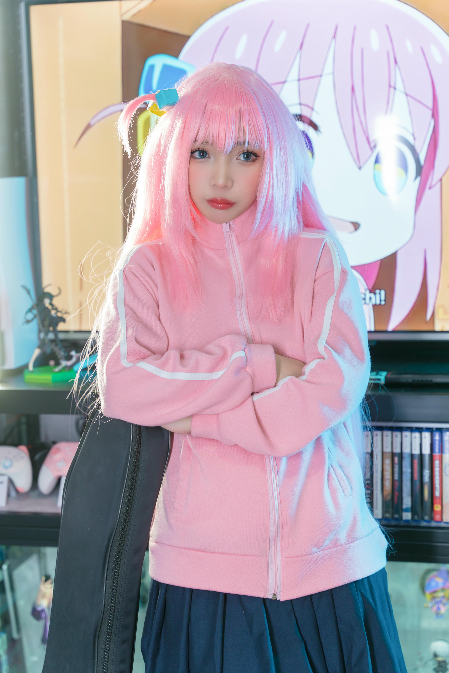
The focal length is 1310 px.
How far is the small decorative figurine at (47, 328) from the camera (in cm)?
277.0
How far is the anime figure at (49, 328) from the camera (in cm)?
277.0
